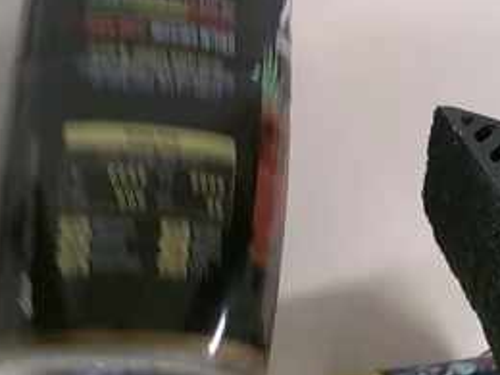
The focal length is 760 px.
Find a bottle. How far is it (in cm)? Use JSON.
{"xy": [141, 216], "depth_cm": 14.5}
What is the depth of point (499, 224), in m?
0.093
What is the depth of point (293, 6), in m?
0.258
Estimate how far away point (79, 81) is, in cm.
15.6
